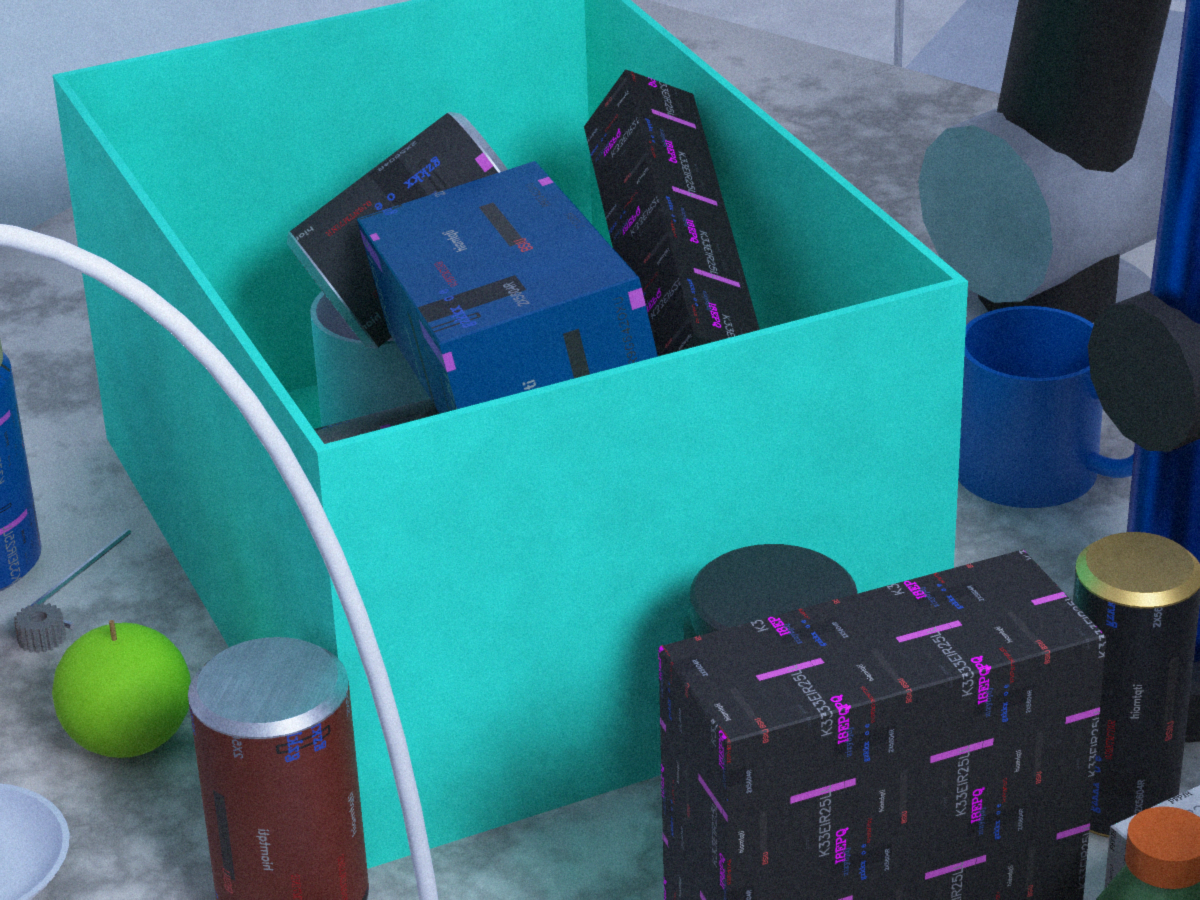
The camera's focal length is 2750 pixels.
the hex key at x=80, y=571 z-depth ... 4.6 feet.
farther item, the spot at x=243, y=28 vs the spot at x=1137, y=158 ... The spot at x=243, y=28.
the spot at x=930, y=780 camera range ... 3.3 feet.
camera-to-gear at x=39, y=627 distance ... 4.4 feet.
z offset the mug at x=1027, y=417 from the can at x=279, y=773 ... 1.0 feet.
